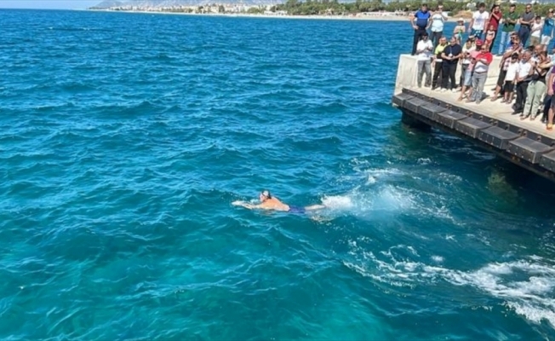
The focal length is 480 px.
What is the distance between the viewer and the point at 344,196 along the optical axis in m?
15.0

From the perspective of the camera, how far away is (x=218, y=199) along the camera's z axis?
14898mm

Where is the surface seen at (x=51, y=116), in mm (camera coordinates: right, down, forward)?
(-10688, -2556, 22750)

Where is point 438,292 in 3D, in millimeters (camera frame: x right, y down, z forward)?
(3482, 2636, 10383)

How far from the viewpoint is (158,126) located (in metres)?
21.9

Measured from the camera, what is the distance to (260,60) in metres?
45.0

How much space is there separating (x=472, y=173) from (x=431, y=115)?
9.59 ft

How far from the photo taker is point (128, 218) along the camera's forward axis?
13.5 metres

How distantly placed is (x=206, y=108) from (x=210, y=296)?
16474 millimetres

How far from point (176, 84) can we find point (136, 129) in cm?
1107

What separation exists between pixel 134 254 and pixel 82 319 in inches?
95.4

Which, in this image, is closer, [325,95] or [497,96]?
[497,96]

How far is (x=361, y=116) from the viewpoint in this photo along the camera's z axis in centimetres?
2475

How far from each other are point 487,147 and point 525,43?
9.19 m

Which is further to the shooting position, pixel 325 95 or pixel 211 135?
pixel 325 95

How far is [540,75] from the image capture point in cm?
1533

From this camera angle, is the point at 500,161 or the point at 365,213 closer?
the point at 365,213

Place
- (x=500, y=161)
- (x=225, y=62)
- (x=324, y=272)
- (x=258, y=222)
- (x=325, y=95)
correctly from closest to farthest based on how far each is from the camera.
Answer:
(x=324, y=272), (x=258, y=222), (x=500, y=161), (x=325, y=95), (x=225, y=62)

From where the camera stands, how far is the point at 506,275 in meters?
11.0

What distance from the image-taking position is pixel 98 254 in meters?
11.8

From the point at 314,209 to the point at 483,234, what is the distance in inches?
182

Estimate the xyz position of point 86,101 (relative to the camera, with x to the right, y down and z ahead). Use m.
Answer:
(-10.29, -3.73, 25.89)

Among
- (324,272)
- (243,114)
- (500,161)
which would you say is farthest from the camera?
(243,114)
